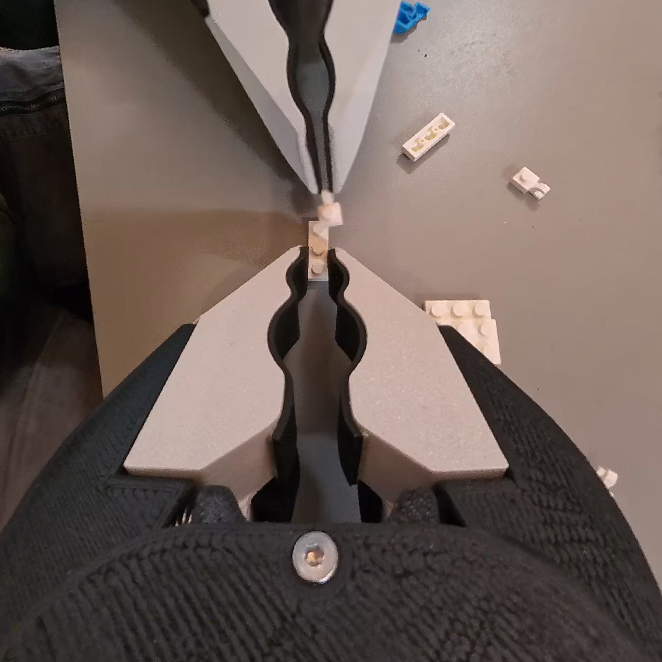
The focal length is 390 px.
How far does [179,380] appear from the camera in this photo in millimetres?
82

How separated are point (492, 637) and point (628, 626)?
0.02 metres

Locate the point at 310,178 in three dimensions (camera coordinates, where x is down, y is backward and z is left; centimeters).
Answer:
(-5.7, -13.6, 0.8)

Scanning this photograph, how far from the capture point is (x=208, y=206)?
15.6 centimetres

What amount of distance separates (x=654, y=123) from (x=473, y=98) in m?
0.08

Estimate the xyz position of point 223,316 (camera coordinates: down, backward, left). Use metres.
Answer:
(-0.005, -0.098, 0.028)

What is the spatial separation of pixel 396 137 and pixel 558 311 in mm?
97

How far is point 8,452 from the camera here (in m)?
0.23

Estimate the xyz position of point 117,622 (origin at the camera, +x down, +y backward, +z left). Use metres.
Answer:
(0.033, -0.048, 0.025)

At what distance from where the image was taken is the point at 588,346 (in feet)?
0.49

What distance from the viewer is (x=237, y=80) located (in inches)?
6.46

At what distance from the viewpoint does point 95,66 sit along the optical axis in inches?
6.45

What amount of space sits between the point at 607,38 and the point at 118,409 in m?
0.24

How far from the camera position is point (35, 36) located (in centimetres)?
20.8

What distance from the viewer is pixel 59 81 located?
295mm

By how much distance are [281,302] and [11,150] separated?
333 millimetres

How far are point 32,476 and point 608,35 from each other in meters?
0.38

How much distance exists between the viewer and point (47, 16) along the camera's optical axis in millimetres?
194
